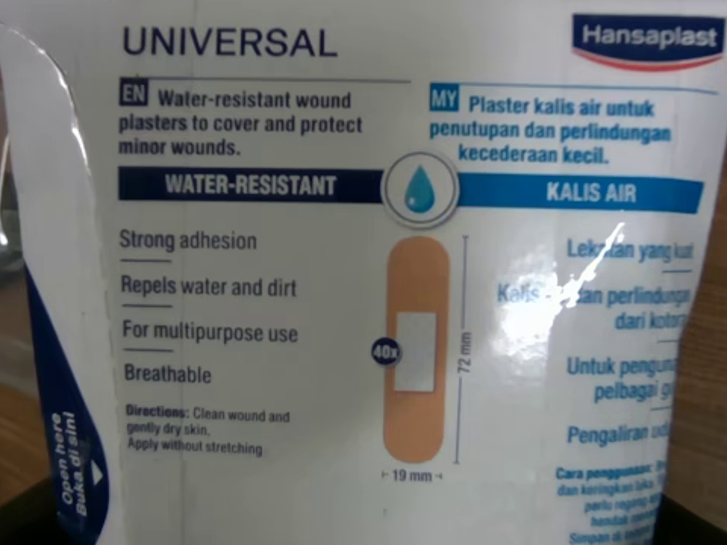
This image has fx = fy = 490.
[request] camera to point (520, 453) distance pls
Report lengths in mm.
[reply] About 58 mm
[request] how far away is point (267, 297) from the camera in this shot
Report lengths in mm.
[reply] About 56 mm
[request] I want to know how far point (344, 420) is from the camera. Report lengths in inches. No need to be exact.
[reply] About 2 in
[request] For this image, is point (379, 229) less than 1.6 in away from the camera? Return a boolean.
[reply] False
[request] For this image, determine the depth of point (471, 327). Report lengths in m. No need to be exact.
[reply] About 0.06 m
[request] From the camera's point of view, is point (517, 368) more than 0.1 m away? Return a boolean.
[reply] False
